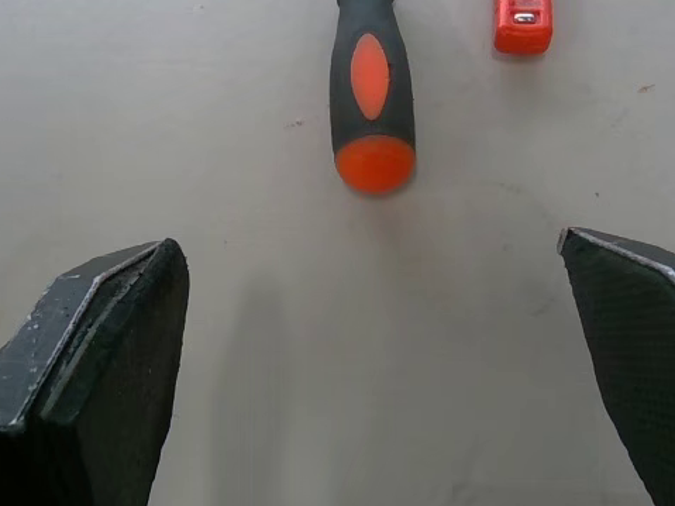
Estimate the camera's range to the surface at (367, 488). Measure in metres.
0.126 meters

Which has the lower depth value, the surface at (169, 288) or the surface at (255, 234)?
the surface at (169, 288)

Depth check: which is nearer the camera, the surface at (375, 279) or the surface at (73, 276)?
the surface at (73, 276)

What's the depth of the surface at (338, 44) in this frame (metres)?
0.170 meters

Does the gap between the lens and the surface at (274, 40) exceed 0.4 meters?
no

